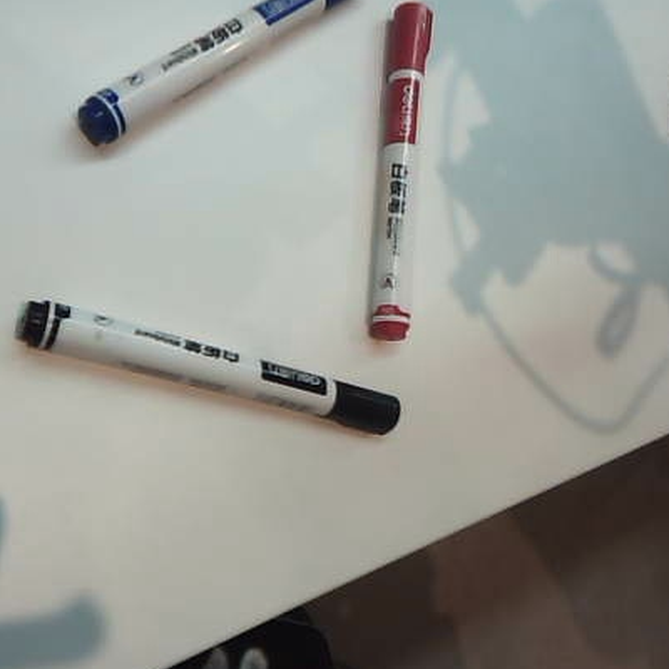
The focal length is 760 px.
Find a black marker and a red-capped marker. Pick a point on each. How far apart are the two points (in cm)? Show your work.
Black marker: at (56, 326), depth ≈ 24.0 cm
Red-capped marker: at (413, 20), depth ≈ 32.2 cm
Offset in the image plane ≈ 18.4 cm
Depth offset = 32.2 - 24.0 = 8.2 cm
Total distance = √(offset in the image plane² + depth offset²) = √(18.4² + 8.2²) = 20.1 cm
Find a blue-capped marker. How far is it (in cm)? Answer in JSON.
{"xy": [186, 67], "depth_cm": 27.1}
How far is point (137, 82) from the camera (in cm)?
26.1
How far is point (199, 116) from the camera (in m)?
0.284
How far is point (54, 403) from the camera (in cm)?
24.9
